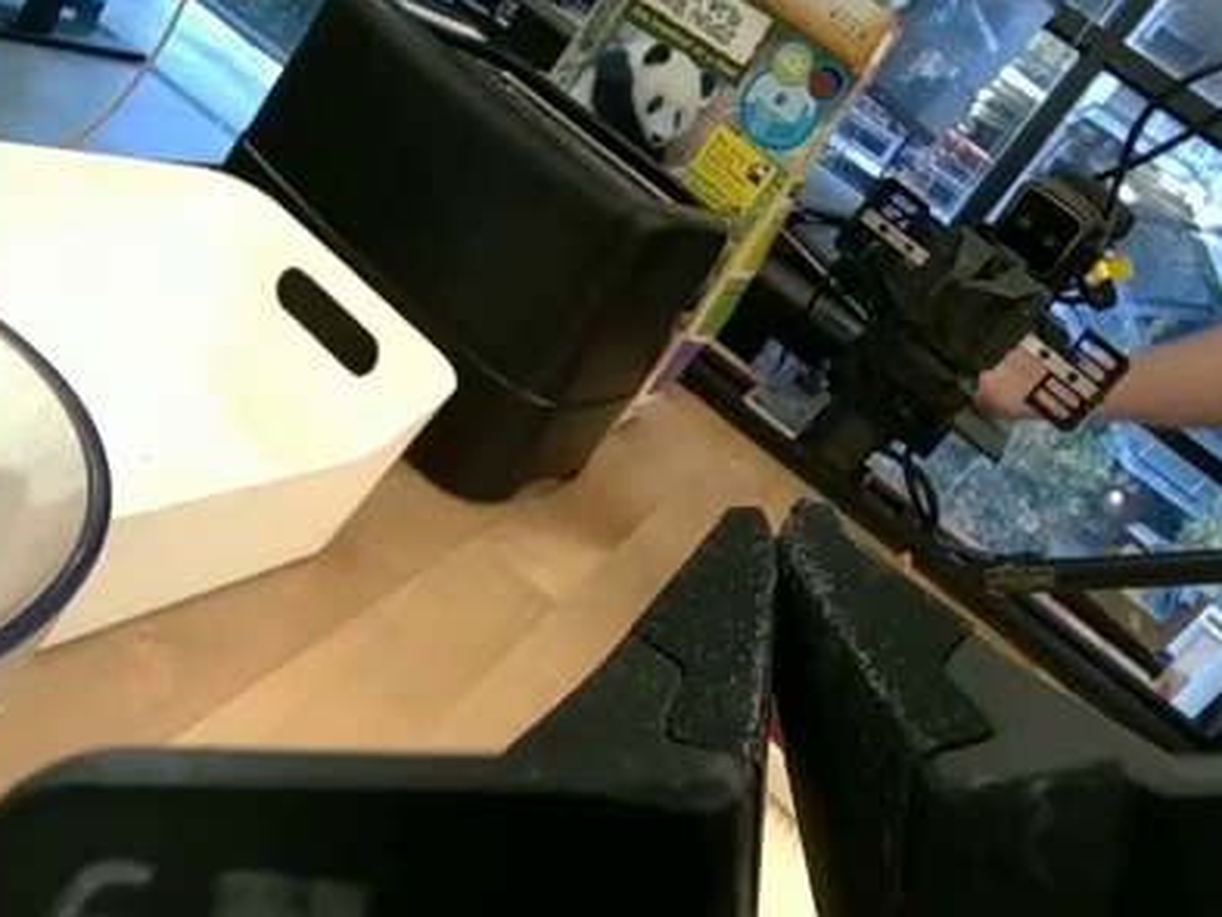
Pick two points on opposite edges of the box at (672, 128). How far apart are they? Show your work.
Real size ≈ 16.7 cm
Edge pixels: (560, 59), (793, 202)
Apparent size = √((793 - 560)² + (202 - 59)²) = 273 px
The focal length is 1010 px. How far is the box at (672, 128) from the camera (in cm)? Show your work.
Distance from the camera = focal length × real size / apparent size = 1010 × 16.7 / 273 = 61.8 cm
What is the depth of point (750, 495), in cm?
67.8
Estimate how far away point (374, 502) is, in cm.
42.2
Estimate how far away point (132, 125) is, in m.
2.659
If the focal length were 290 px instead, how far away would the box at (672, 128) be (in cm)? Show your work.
Distance from the camera = focal length × real size / apparent size = 290 × 16.7 / 273 = 17.7 cm
